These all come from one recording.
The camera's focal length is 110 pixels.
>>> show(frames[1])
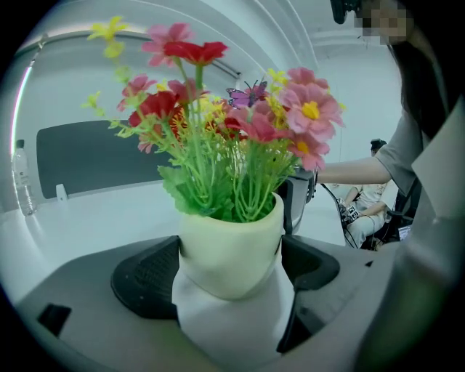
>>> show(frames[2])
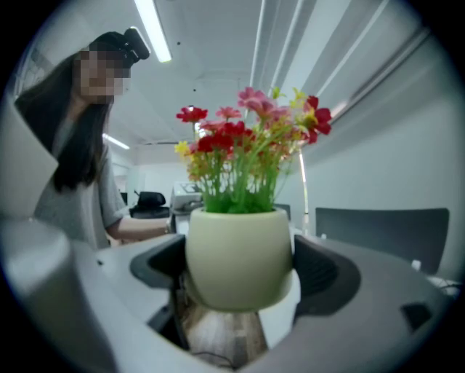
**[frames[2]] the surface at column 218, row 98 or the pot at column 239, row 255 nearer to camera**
The pot at column 239, row 255

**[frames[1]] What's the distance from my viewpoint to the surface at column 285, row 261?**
About 71 mm

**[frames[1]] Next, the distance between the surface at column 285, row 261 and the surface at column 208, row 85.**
About 1086 mm

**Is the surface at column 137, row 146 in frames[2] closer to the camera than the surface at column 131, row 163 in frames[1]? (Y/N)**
N

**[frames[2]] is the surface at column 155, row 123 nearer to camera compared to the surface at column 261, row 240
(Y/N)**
N

